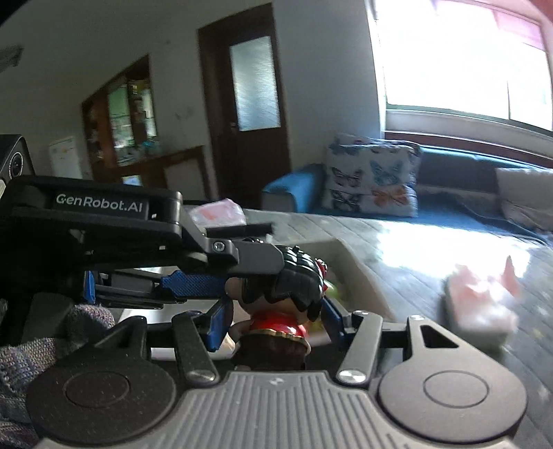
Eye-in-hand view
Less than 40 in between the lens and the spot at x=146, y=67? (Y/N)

N

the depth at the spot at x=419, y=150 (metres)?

Somewhere near 1.416 m.

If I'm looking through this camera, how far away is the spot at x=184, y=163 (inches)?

The depth is 104.2 in.

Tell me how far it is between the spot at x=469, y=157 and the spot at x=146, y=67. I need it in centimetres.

Looks like 345.8 cm.

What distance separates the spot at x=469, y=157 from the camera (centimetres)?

I'd say 133.9 cm.

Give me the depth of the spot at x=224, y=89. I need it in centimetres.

About 230.9 cm.

